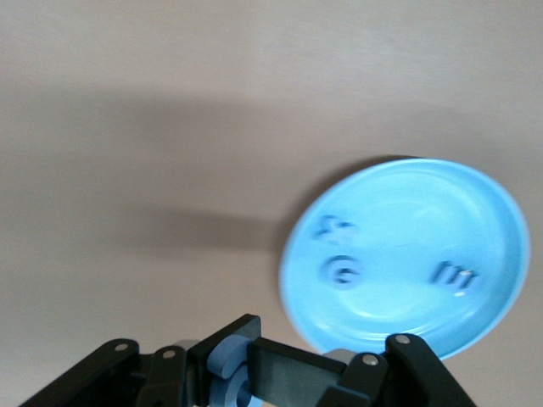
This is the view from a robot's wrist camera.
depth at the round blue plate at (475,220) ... 10.5in.
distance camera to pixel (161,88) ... 9.4in.
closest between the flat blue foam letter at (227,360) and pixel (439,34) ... The flat blue foam letter at (227,360).
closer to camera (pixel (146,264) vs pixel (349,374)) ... Pixel (349,374).
